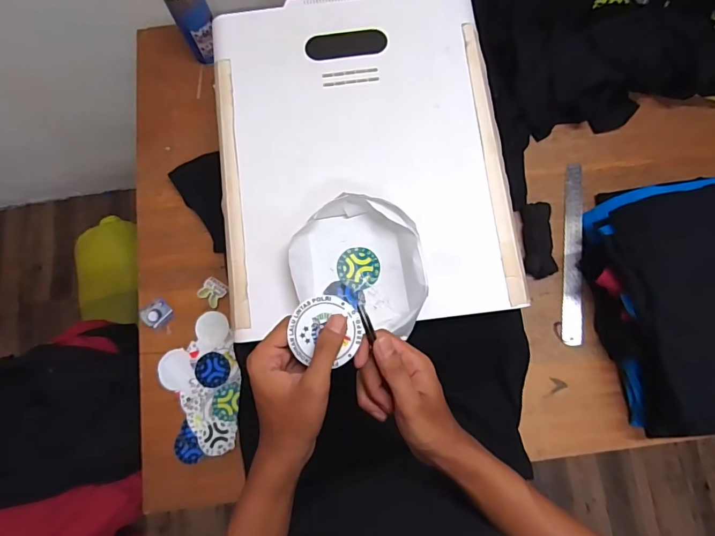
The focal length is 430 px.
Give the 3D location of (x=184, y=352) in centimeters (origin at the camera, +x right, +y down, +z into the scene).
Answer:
(-29.0, 14.1, 71.4)

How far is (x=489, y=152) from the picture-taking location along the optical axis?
1.988 feet

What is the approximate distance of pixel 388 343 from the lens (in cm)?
37.3

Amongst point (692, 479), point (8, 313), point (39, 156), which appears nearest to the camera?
point (692, 479)

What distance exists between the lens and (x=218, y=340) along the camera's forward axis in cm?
71.3

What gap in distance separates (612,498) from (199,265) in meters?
1.479

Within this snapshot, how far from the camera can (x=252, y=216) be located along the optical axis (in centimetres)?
59.4

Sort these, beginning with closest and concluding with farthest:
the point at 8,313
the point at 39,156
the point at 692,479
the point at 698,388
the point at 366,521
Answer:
the point at 366,521, the point at 698,388, the point at 692,479, the point at 8,313, the point at 39,156

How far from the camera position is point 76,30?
1670mm

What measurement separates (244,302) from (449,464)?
1.083ft

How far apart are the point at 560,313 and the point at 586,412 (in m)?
0.163

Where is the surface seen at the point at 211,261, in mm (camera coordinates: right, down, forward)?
(-255, -11, 747)

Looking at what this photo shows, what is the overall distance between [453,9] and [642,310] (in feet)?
1.723

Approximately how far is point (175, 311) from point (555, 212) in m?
0.684

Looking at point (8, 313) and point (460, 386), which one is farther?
point (8, 313)

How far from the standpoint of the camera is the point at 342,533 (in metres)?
0.397

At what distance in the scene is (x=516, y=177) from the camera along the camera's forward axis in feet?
2.558

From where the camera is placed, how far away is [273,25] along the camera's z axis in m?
0.649

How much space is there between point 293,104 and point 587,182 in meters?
0.533

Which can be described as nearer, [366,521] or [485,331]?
[366,521]

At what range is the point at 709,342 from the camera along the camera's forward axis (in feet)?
2.468

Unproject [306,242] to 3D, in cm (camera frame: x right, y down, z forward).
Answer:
(-6.8, -3.5, 57.6)
